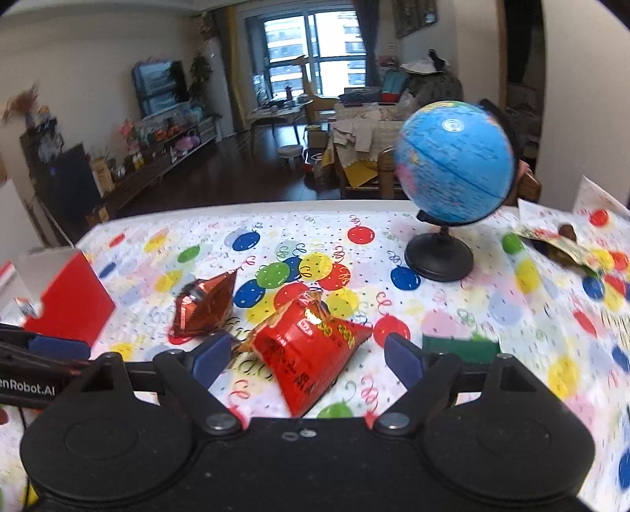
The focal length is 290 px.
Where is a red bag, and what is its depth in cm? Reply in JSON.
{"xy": [305, 345], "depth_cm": 22.6}
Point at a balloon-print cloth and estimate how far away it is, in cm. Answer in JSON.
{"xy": [552, 312], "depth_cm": 24.0}
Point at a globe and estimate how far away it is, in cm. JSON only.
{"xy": [456, 167], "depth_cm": 23.2}
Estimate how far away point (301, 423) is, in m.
0.057
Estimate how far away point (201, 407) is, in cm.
6.0
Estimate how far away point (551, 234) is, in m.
0.337
